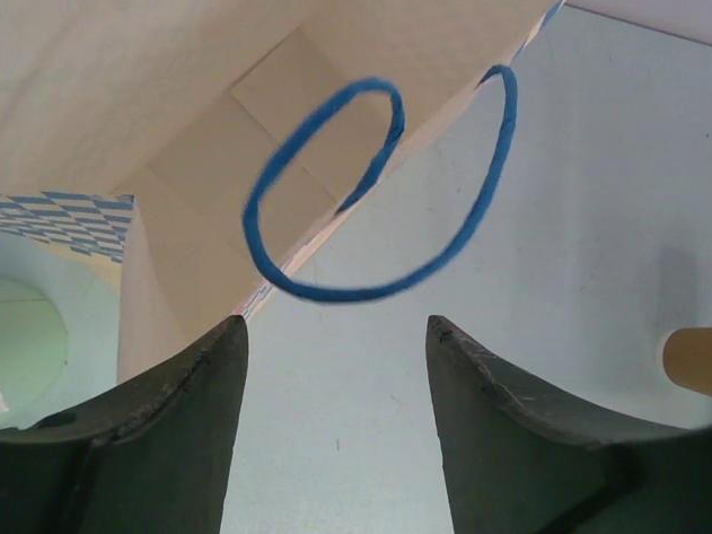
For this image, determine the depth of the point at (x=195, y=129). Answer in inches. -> 16.0 in
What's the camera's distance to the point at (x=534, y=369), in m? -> 0.502 m
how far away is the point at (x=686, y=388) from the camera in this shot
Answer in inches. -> 22.2 in
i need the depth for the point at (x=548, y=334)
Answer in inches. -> 20.0 in
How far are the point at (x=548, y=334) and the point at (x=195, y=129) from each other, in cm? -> 39.8 cm
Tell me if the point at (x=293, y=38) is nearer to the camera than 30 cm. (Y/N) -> N
